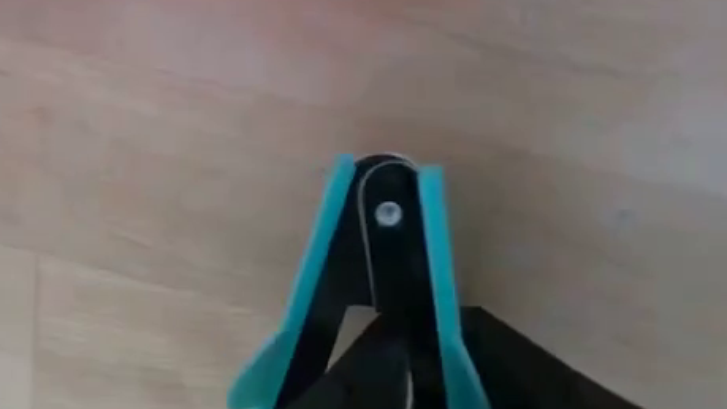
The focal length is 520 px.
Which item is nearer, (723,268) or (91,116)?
(723,268)

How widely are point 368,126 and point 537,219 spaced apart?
3.8 cm

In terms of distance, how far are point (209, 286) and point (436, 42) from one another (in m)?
0.07

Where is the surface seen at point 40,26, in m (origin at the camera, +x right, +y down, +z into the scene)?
(-0.068, -0.037, 0.113)

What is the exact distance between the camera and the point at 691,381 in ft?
0.32

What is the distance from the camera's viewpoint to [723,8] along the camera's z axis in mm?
88

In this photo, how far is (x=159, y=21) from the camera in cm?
10.8

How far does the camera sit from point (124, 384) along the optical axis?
0.406 ft

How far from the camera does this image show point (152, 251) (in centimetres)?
11.6

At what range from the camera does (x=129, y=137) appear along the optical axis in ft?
0.37

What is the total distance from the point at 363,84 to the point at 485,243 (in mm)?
39

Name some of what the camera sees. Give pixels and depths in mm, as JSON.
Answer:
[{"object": "teal-and-black claw-type staple remover", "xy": [376, 308], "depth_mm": 97}]

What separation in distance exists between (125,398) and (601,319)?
0.11 metres

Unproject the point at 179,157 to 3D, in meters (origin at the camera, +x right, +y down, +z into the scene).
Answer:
(-0.039, -0.010, 0.111)

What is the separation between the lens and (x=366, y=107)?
102mm

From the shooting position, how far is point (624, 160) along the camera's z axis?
3.71 inches
